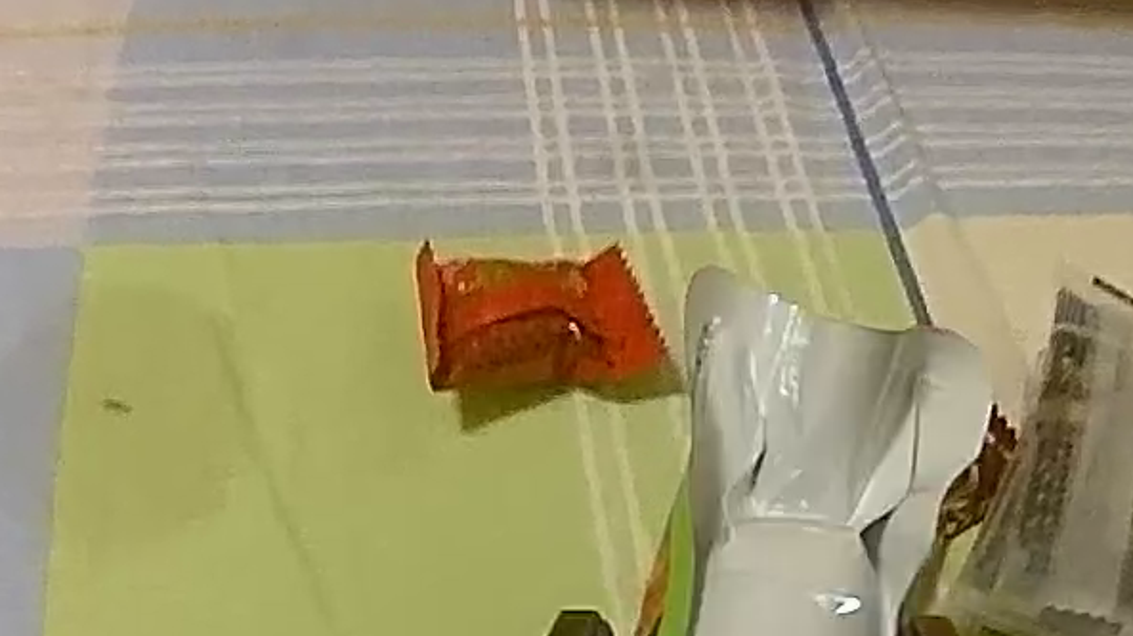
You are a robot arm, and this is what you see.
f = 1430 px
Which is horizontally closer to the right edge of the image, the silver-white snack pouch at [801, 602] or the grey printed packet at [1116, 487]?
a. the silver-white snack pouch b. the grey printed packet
b
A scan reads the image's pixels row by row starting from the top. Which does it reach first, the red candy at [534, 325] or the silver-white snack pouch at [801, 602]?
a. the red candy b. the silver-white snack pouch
a
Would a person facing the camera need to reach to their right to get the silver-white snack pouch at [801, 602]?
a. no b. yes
a
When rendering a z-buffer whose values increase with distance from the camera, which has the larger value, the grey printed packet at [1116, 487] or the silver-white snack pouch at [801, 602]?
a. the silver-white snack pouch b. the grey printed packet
b
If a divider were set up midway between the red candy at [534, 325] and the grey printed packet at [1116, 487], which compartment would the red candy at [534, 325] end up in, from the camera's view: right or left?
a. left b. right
a
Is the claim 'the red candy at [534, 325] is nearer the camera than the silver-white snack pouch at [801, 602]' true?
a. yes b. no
b
